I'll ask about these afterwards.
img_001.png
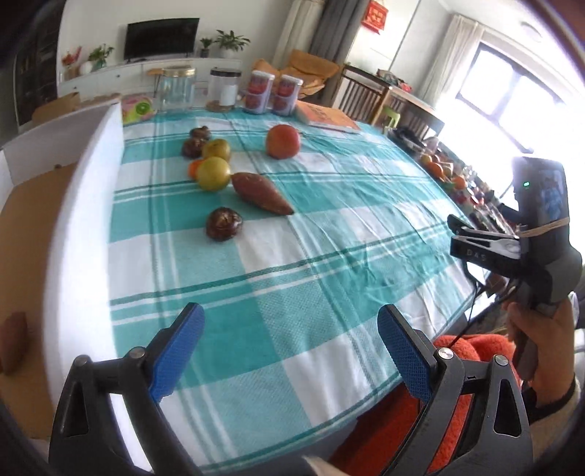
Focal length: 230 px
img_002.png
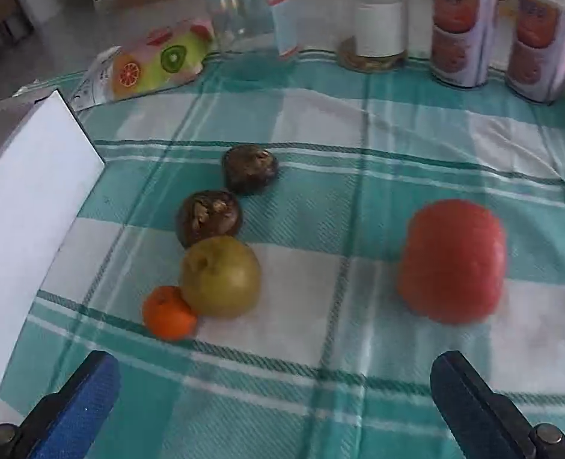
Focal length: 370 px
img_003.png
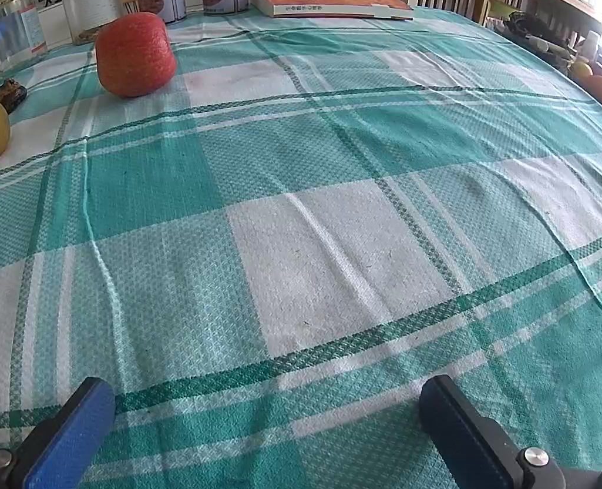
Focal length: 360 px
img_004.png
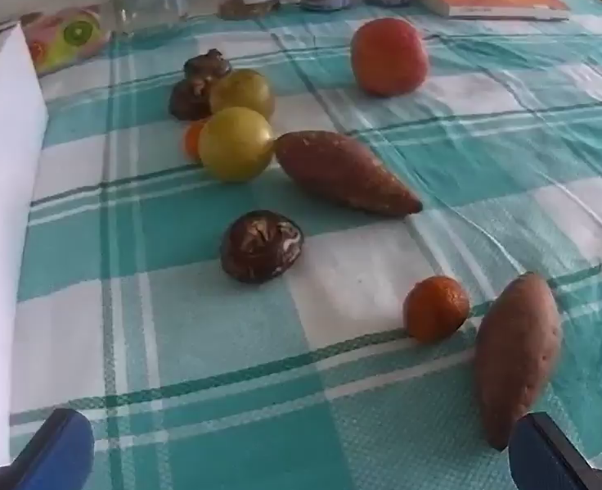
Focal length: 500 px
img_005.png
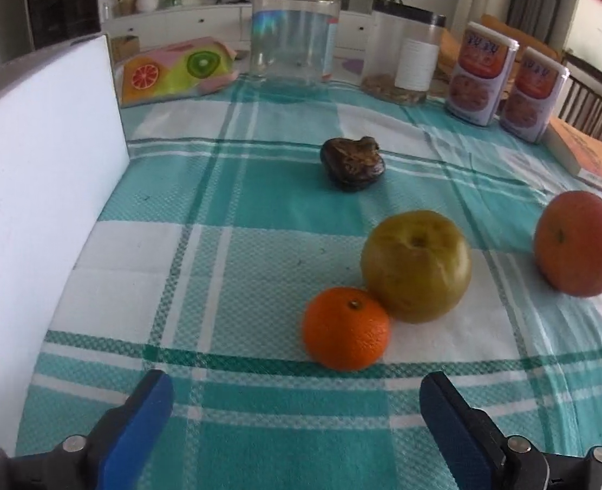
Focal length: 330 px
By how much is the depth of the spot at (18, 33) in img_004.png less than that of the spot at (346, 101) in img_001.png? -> 1.713 m
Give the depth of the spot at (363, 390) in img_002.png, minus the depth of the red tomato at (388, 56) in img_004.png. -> -0.196 m
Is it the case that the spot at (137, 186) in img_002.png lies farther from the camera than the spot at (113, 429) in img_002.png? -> yes
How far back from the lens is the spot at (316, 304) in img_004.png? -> approx. 0.260 m
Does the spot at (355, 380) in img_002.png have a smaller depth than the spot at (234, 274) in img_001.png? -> yes
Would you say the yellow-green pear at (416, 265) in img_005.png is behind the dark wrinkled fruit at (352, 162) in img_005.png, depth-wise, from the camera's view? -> no
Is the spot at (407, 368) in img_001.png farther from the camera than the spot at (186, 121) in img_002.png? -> no
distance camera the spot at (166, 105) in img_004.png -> approx. 0.426 m
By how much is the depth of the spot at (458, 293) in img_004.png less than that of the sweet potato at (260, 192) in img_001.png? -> 0.068 m
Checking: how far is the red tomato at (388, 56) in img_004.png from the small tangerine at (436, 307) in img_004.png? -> approx. 0.241 m
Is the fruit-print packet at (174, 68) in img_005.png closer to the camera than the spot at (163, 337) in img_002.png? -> no
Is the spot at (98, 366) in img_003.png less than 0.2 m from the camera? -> yes
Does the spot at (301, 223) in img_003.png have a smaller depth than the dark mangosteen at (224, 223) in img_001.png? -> yes
